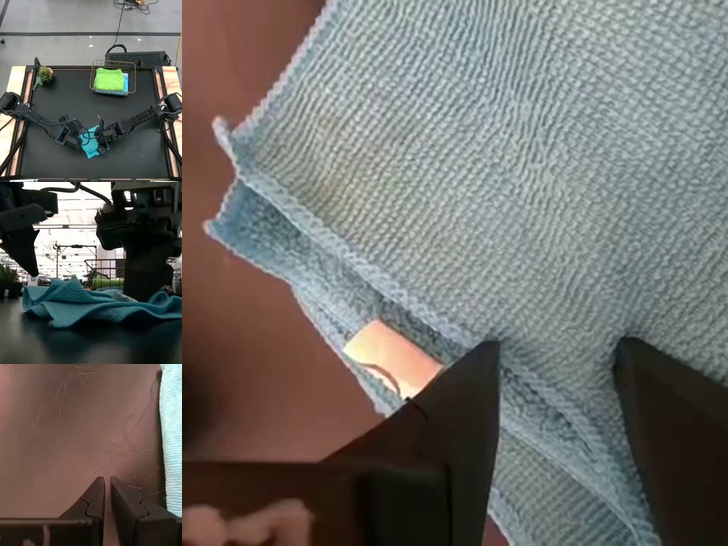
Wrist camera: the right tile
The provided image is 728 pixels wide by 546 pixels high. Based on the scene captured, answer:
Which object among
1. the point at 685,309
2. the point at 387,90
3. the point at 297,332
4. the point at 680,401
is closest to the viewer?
the point at 680,401

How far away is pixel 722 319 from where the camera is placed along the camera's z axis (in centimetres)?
8.9

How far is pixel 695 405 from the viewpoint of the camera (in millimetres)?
69

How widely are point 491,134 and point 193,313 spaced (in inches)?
4.49

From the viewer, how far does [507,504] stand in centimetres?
11.7

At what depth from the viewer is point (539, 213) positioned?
0.342ft

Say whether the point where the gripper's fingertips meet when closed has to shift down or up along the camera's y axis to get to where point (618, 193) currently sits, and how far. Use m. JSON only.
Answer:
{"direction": "up", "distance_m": 0.035}

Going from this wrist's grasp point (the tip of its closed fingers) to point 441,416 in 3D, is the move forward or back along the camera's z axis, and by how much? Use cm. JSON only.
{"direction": "back", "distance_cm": 3.8}

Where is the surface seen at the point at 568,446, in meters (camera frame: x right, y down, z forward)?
(0.026, 0.039, 0.109)

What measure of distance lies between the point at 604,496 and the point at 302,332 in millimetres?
90

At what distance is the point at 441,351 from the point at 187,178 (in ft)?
0.32

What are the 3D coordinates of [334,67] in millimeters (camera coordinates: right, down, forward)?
(-28, -48, 118)

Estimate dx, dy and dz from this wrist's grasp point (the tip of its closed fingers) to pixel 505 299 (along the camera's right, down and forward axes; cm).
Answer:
(-1.2, -1.3, 0.4)

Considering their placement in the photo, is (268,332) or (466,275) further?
(268,332)

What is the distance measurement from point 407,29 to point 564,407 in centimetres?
9.1

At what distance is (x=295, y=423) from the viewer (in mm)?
147

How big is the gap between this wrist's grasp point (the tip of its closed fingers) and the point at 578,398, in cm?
1.0

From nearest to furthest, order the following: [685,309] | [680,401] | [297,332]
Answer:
[680,401], [685,309], [297,332]

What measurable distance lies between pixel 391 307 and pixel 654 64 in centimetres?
8.0

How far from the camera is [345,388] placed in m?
0.14

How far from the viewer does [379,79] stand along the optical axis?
0.11 meters

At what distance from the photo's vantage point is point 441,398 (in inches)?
2.96

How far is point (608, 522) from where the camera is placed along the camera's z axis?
0.356 feet

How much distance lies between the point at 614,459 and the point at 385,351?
0.06 meters

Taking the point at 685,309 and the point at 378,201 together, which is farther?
the point at 378,201

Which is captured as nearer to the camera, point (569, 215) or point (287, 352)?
point (569, 215)

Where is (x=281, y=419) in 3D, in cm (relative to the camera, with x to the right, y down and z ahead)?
(-5.0, 4.3, 14.9)
